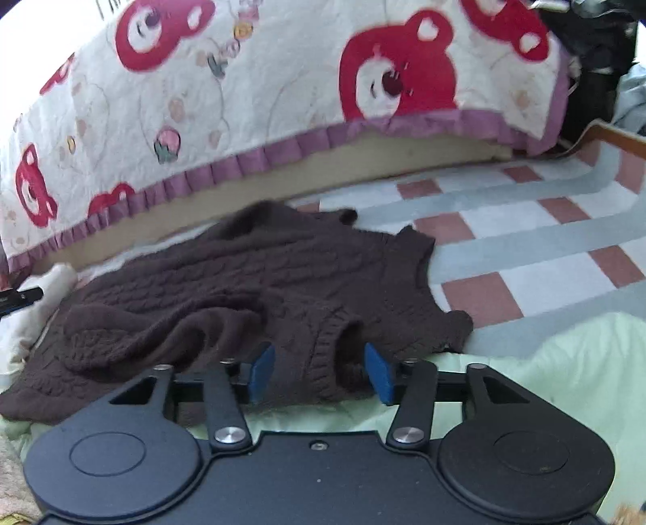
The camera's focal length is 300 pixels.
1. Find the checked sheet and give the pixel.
(525, 225)
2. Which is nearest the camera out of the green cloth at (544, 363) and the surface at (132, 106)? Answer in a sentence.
Comparing how far the green cloth at (544, 363) and the surface at (132, 106) are from the camera, the nearer is the green cloth at (544, 363).
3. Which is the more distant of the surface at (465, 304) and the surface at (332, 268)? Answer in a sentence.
Of the surface at (465, 304) and the surface at (332, 268), the more distant from the viewpoint is the surface at (332, 268).
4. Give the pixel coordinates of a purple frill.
(254, 159)
